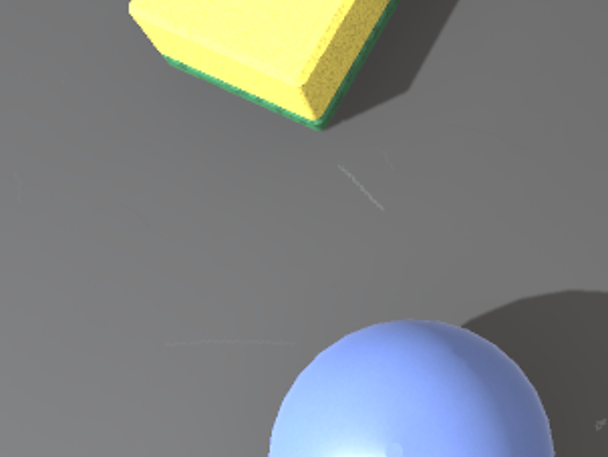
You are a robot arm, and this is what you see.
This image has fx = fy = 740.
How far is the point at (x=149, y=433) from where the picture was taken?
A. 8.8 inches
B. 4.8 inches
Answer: A. 8.8 inches
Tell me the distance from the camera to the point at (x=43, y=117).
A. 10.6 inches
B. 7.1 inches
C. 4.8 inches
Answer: A. 10.6 inches
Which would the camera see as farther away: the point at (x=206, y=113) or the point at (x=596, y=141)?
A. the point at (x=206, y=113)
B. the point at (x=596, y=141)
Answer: A. the point at (x=206, y=113)
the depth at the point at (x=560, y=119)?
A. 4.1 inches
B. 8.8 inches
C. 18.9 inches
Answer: B. 8.8 inches
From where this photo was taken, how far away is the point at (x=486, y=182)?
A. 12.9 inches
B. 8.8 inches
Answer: B. 8.8 inches
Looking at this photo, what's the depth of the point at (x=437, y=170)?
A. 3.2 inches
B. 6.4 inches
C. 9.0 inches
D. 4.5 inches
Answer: C. 9.0 inches
